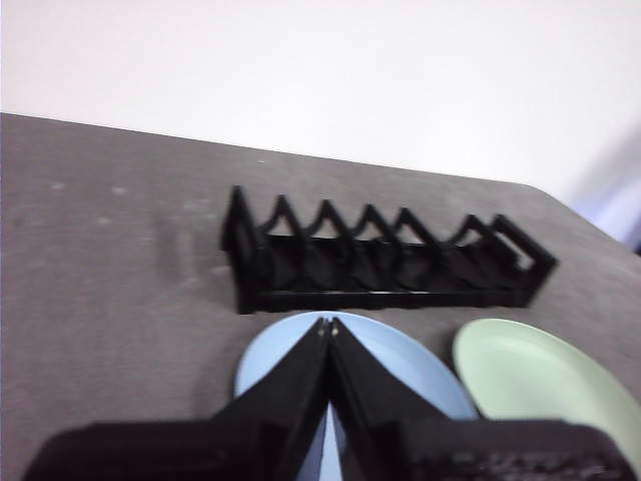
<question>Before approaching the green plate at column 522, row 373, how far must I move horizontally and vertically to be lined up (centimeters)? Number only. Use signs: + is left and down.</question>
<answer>-20.7, 23.1</answer>
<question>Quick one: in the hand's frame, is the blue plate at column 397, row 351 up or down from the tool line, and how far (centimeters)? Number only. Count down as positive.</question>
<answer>17.9</answer>
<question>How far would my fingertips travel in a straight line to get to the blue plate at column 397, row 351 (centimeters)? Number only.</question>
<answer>31.9</answer>
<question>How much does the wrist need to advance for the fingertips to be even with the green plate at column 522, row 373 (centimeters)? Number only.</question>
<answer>29.2</answer>
